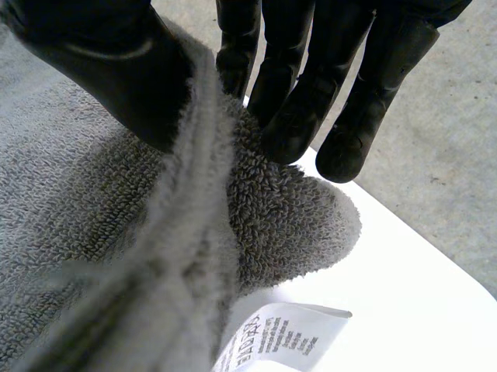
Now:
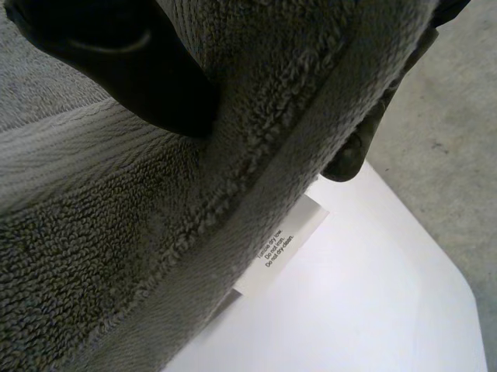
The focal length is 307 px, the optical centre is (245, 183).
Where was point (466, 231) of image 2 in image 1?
[477, 248]
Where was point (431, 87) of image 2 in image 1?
[419, 134]
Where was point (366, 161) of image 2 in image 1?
[377, 201]
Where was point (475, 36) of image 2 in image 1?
[444, 92]
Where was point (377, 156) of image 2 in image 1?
[385, 195]
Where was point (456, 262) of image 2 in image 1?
[475, 277]
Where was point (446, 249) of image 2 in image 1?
[464, 266]
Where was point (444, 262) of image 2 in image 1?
[466, 279]
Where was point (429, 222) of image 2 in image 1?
[444, 245]
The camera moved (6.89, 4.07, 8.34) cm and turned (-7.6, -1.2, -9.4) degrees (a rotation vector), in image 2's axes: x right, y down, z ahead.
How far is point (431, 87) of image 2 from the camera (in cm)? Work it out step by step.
Same point in image 1: (419, 134)
Lens distortion: small
With the camera's turn undone = (419, 134) rotated by (7.6, 1.2, 9.4) degrees = (441, 122)
Disparity in y = 122 - 87 = 35 px
Pixels from centre = 122 - 183 = -61 px
Depth = (focal length * move down - pixels from centre * move ahead) / disparity = (307 * 4.07 - (-61) * 8.34) / 35 = (1249.49 - (-508.74)) / 35 = 1758.23 / 35 = 50.2 cm
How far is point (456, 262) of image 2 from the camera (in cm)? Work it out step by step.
Same point in image 1: (475, 277)
Lens distortion: small
With the camera's turn undone = (475, 277) rotated by (7.6, 1.2, 9.4) degrees = (461, 271)
Disparity in y = 271 - 262 = 9 px, too small to triangulate
Depth ~ 54.5 cm
